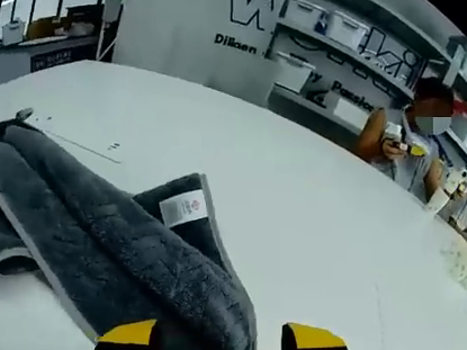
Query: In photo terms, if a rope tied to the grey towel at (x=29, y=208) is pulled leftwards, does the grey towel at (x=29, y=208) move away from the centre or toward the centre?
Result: Away from the centre
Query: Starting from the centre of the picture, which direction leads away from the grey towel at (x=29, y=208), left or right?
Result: Right
